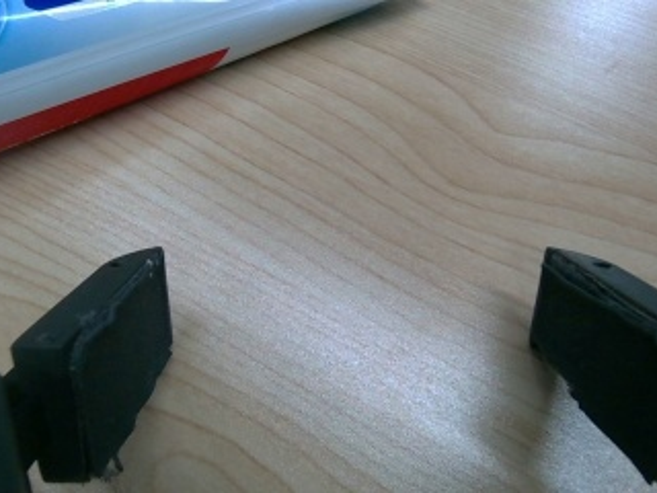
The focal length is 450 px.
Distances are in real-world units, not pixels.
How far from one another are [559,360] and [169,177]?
10.3 centimetres

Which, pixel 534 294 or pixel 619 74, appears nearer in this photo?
pixel 534 294

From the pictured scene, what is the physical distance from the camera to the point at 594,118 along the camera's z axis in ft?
0.45

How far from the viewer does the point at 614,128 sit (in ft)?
0.44

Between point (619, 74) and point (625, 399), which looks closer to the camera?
point (625, 399)

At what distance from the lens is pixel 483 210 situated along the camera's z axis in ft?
0.39

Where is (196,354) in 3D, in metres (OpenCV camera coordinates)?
(-0.030, 0.024, 0.100)

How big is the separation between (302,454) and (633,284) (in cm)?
6.7

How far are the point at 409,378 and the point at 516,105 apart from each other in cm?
9.1

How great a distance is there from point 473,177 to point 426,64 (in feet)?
0.15

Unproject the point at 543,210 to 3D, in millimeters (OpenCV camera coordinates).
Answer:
(57, -10, 121)

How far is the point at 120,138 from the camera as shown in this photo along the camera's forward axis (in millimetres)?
128

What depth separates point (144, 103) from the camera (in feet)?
0.44

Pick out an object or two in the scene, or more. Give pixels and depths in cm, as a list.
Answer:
- tube (85,62): 11.4 cm

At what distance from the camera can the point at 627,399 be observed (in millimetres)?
66

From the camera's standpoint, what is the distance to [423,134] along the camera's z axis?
0.13m

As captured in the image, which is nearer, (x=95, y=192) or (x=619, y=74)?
(x=95, y=192)

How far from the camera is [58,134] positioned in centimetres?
12.9
